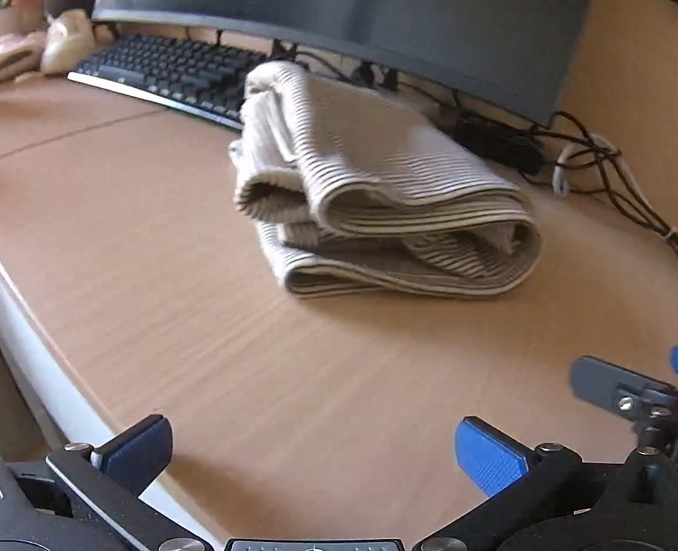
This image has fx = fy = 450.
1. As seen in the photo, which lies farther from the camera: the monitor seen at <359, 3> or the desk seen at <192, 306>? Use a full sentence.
In this photo, of the monitor seen at <359, 3> and the desk seen at <192, 306>, the more distant one is the monitor.
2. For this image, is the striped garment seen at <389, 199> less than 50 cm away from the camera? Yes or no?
yes
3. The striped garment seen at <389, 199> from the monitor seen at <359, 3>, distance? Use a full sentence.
Measured point to point, the striped garment seen at <389, 199> and the monitor seen at <359, 3> are 28.7 cm apart.
